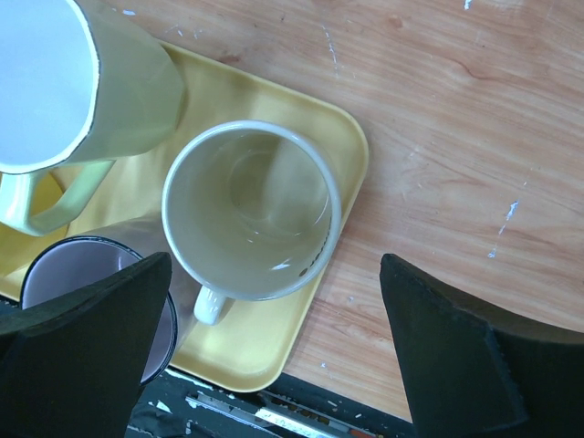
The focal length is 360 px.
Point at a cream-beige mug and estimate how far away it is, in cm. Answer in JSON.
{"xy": [246, 209], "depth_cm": 25.0}
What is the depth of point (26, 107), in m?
0.15
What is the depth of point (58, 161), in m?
0.14
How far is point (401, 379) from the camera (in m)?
0.27
